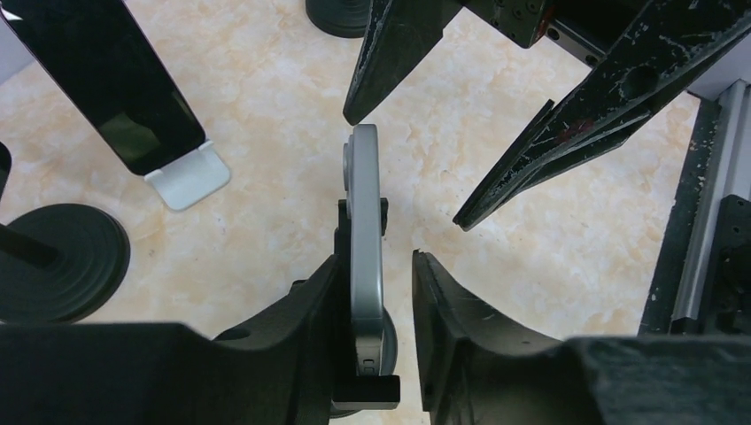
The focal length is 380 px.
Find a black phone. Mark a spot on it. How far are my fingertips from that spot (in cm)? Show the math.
Where the fingertips would meet: at (381, 262), depth ~ 14.9 cm
Black phone: at (81, 35), depth ~ 27.4 cm
Forward = object depth - fingertip depth = 27.4 - 14.9 = 12.5 cm
Right of the fingertips ~ -21.7 cm
Down from the fingertips ~ -14.7 cm
Total distance = sqrt(forward**2 + right**2 + down**2) = sqrt(12.5**2 + (-21.7)**2 + (-14.7)**2) = 29.0 cm
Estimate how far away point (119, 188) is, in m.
0.377
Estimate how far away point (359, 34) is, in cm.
49.5
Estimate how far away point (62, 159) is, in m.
0.382
